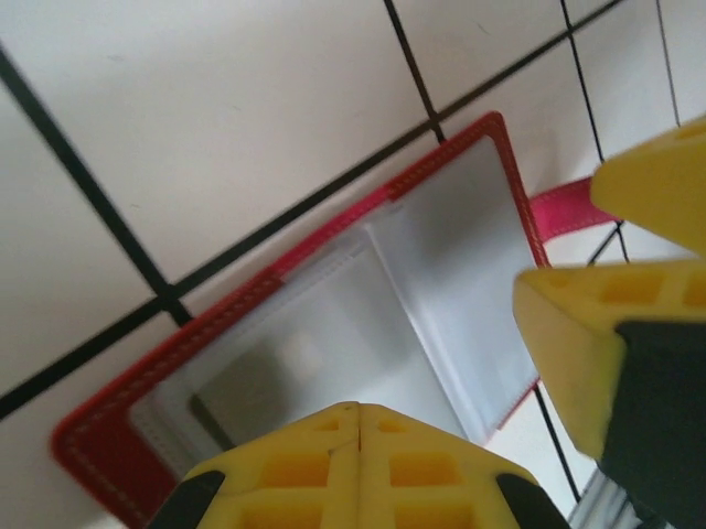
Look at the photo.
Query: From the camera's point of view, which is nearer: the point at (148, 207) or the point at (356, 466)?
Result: point at (356, 466)
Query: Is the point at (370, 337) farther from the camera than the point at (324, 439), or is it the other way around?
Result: point at (370, 337)
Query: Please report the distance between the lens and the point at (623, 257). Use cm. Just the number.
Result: 23.2
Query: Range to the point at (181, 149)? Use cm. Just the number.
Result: 9.8
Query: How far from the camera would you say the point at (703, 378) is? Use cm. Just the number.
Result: 6.2
